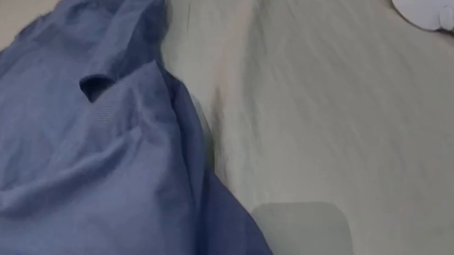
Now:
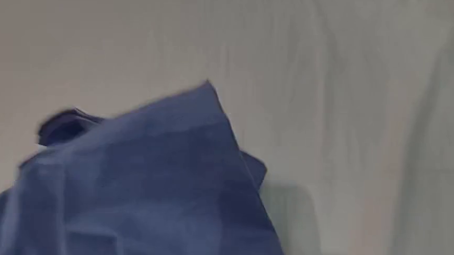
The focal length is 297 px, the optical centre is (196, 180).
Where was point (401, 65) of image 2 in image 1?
out of view
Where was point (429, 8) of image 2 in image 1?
out of view
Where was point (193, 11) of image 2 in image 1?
out of view
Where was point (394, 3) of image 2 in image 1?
out of view
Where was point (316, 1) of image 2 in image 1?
out of view
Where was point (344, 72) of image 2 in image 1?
out of view
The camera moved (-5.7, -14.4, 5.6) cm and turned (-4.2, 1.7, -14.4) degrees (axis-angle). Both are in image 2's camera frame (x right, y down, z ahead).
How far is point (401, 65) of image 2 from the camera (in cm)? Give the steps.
Match in image 1: out of view, so can't triangulate
Depth by eye ≈ 21.1 cm
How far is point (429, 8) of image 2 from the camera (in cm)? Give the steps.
Match in image 1: out of view, so can't triangulate
Depth by eye ≈ 24.6 cm
